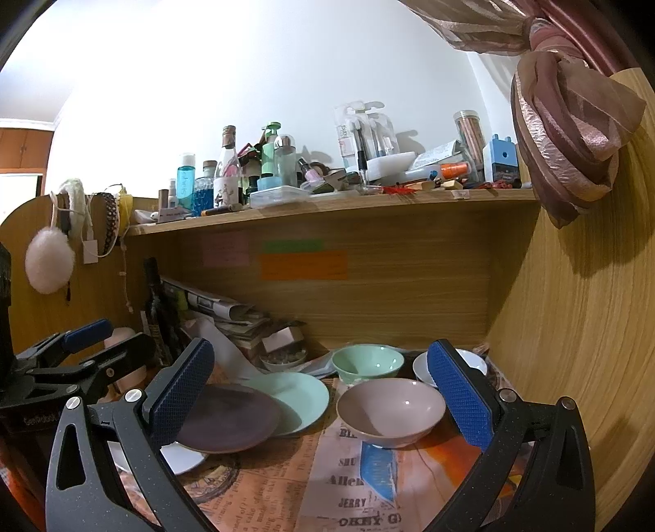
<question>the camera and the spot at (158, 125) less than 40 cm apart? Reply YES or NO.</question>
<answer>NO</answer>
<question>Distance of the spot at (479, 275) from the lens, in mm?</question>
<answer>The distance from the camera to the spot at (479, 275) is 468 mm.</answer>
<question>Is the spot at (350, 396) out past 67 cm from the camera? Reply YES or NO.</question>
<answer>NO</answer>
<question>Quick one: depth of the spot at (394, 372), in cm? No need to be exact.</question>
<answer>Relative to the camera, the spot at (394, 372) sits at a depth of 42 cm.</answer>
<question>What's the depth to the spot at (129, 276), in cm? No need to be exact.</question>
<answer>In this image, the depth of the spot at (129, 276) is roughly 45 cm.</answer>
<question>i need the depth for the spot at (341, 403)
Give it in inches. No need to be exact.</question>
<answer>In camera coordinates, the spot at (341, 403) has a depth of 13 in.</answer>
